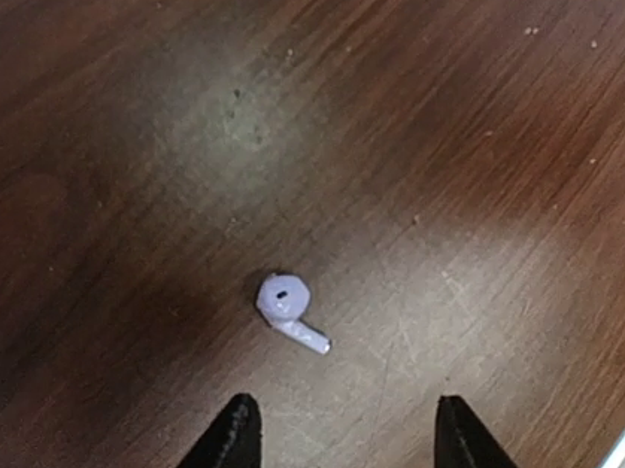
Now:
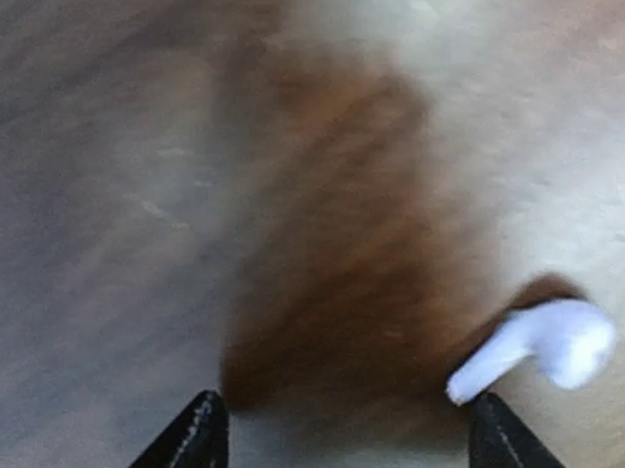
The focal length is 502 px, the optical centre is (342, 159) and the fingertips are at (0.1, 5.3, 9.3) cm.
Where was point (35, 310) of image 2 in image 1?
out of view
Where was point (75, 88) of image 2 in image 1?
out of view
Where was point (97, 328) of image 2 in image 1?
[7, 345]
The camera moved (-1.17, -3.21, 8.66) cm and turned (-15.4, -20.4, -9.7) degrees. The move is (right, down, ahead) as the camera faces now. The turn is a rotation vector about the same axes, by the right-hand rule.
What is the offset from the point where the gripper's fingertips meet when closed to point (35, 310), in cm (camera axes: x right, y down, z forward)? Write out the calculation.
Match in image 1: out of view, so can't triangulate
Depth ~ 9.8 cm
Right of the camera ~ -7.2 cm
Down from the camera ~ 3.5 cm
From the fingertips = (right, down, depth) - fingertips = (-7.2, 3.5, 9.8) - (0.1, 5.3, 9.3) = (-7.3, -1.8, 0.5) cm
Would closing now pinch that exact spot? no
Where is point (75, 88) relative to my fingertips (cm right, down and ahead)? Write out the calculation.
Match in image 1: out of view, so can't triangulate
Depth ~ 8.9 cm
Right of the camera ~ -5.3 cm
Down from the camera ~ -1.4 cm
From the fingertips = (right, down, depth) - fingertips = (-5.3, -1.4, 8.9) - (0.1, 5.3, 9.3) = (-5.4, -6.7, -0.4) cm
Would closing now pinch that exact spot? no
